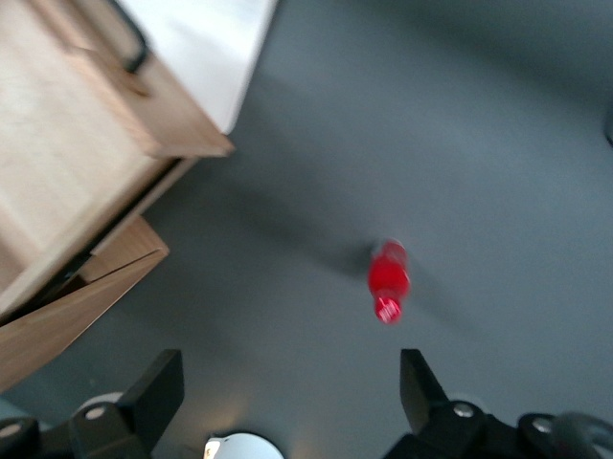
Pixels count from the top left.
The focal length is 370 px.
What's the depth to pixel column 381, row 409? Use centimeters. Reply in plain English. The distance from the camera to pixel column 381, row 409 is 65.1 cm.
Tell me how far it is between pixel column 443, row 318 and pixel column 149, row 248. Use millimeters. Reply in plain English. The segment joining pixel column 443, row 318 and pixel column 149, row 248 has a length of 496 mm.
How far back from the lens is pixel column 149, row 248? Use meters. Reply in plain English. In camera coordinates, pixel column 149, row 248 has a depth of 0.620 m.
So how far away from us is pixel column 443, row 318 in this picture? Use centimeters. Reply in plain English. Pixel column 443, row 318 appears at a camera distance of 58.4 cm.
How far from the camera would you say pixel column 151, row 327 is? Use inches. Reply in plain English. The distance from the camera to pixel column 151, row 327 is 27.8 in.
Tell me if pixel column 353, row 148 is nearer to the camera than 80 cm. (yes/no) Yes.
